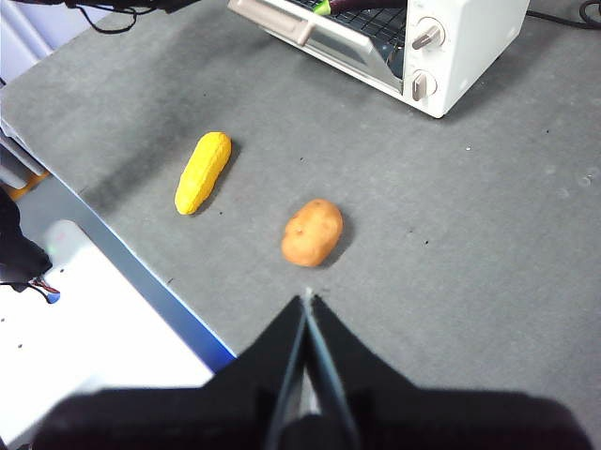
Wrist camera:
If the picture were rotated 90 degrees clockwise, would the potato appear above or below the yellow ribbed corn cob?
below

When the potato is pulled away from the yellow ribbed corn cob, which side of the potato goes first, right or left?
right

